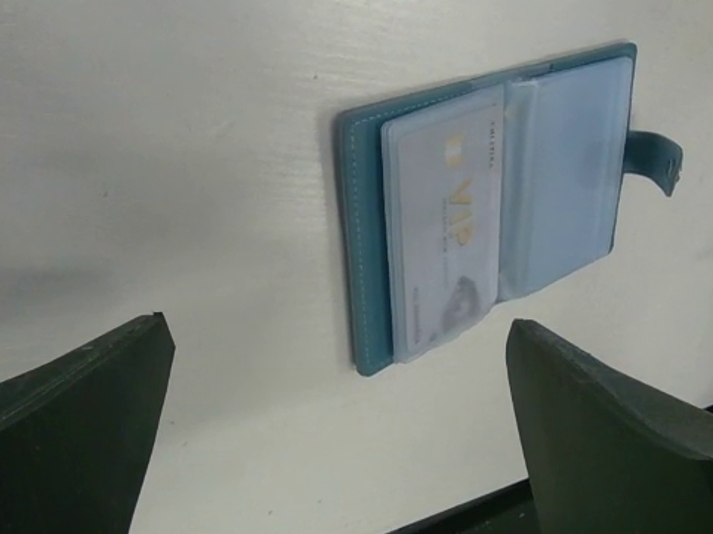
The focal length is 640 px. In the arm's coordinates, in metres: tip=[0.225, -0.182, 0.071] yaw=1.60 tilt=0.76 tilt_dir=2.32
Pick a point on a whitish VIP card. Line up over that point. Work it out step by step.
Whitish VIP card: at (445, 142)
Where the gripper would land: (221, 239)
Gap right in the picture ≈ 0.083 m
Gap up in the picture ≈ 0.021 m
Picture right, in the arm's axes = (cos(yaw), sin(yaw)) = (cos(1.60), sin(1.60)) = (-0.029, 1.000)
Picture up, in the arm's axes = (-sin(yaw), cos(yaw)) = (-1.000, -0.029)
Move = gap right * picture right + gap up * picture up = 0.083 * (-0.029, 1.000) + 0.021 * (-1.000, -0.029) = (-0.023, 0.082) m
Goal = tip + move = (0.225, -0.182) + (-0.023, 0.082) = (0.202, -0.100) m
Length of the move = sqrt((-0.023)^2 + 0.082^2) = 0.085 m
Lined up to begin with (within 0.02 m)? 0.085 >= 0.02, so no
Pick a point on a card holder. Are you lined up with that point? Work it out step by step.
Card holder: at (571, 150)
Where the gripper would land: (221, 239)
Gap right in the picture ≈ 0.156 m
Gap up in the picture ≈ 0.007 m
Picture right, in the arm's axes = (cos(yaw), sin(yaw)) = (cos(1.60), sin(1.60)) = (-0.029, 1.000)
Picture up, in the arm's axes = (-sin(yaw), cos(yaw)) = (-1.000, -0.029)
Move = gap right * picture right + gap up * picture up = 0.156 * (-0.029, 1.000) + 0.007 * (-1.000, -0.029) = (-0.012, 0.156) m
Goal = tip + move = (0.225, -0.182) + (-0.012, 0.156) = (0.213, -0.026) m
Length of the move = sqrt((-0.012)^2 + 0.156^2) = 0.156 m
Lined up (within 0.02 m)? 0.156 >= 0.02, so no
